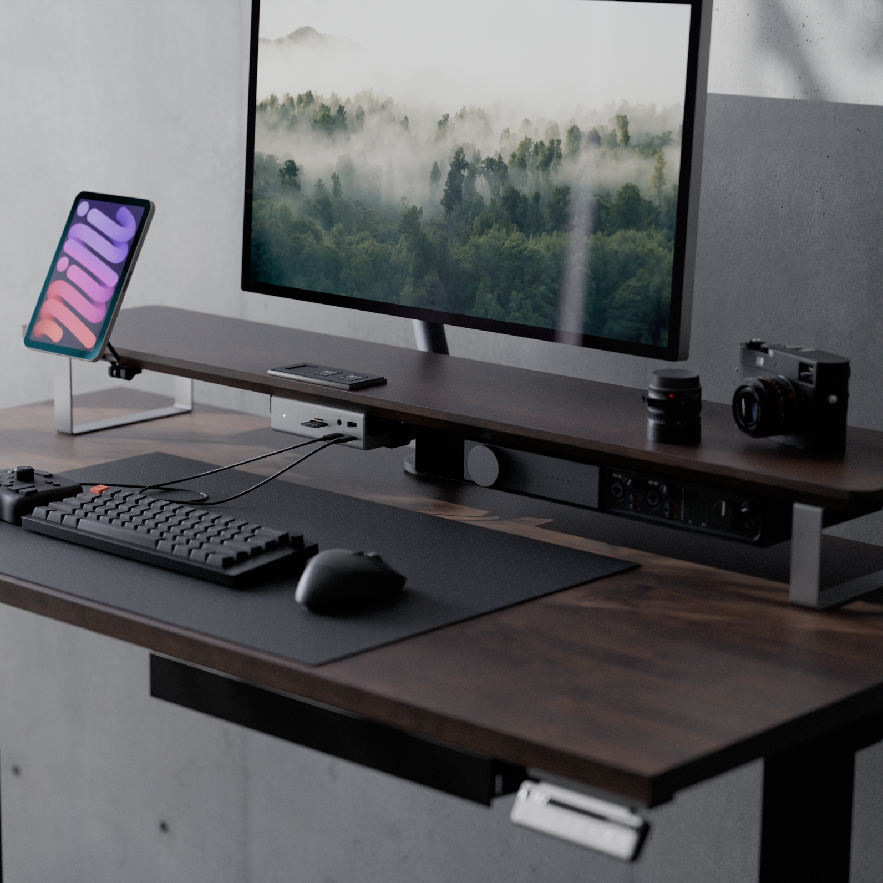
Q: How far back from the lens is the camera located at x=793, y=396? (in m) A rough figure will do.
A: Somewhere near 1.94 m.
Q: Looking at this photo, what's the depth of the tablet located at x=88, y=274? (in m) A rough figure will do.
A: Depth: 2.37 m.
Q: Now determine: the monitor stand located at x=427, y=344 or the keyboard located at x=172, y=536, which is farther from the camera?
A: The monitor stand, by depth.
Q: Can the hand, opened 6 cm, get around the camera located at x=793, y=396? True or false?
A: false
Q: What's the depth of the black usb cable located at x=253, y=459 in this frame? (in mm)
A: 2271 mm or so.
